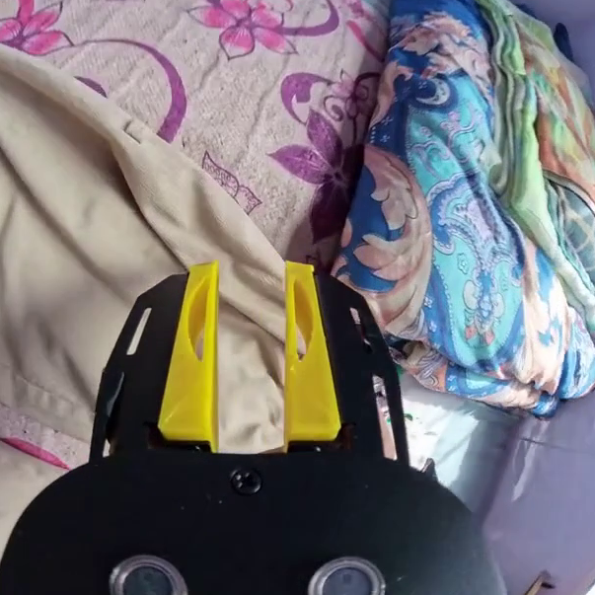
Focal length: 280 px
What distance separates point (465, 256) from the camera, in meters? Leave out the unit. 0.244
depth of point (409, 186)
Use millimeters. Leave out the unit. 252
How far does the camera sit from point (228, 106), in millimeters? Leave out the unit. 246
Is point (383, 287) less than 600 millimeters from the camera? yes
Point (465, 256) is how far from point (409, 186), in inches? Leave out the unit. 3.4
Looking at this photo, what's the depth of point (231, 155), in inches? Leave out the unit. 9.8
